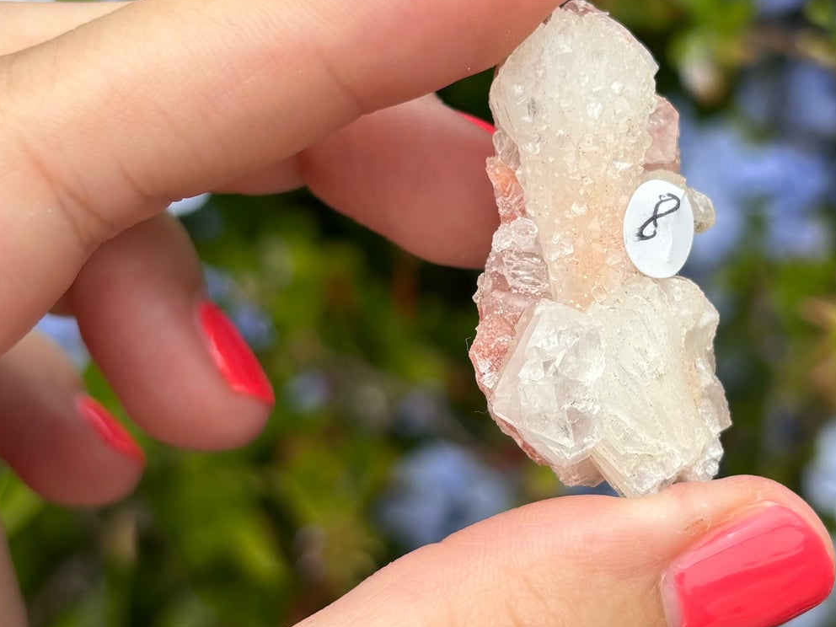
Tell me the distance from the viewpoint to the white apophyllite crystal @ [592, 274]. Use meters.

0.186

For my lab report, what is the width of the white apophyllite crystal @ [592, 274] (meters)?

0.020

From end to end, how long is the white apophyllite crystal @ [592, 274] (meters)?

0.041

